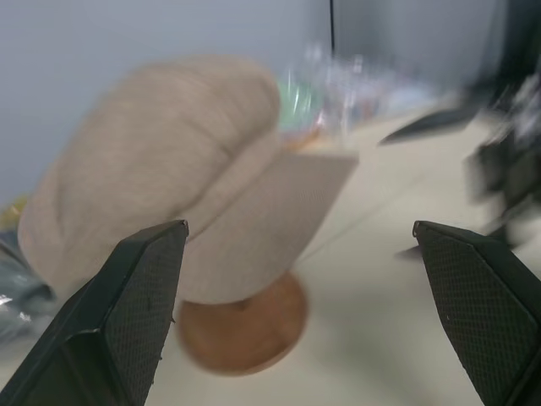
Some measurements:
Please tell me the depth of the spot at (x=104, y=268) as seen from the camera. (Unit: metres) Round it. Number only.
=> 0.07
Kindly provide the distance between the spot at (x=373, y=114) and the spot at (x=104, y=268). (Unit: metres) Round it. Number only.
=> 0.70
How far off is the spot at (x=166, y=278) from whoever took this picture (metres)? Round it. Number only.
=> 0.08
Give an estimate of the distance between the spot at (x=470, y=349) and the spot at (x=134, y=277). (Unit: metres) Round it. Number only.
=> 0.08
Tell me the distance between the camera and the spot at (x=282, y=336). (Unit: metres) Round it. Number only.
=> 0.33
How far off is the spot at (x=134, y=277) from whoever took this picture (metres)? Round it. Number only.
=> 0.07
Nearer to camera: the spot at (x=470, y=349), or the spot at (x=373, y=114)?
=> spot at (x=470, y=349)
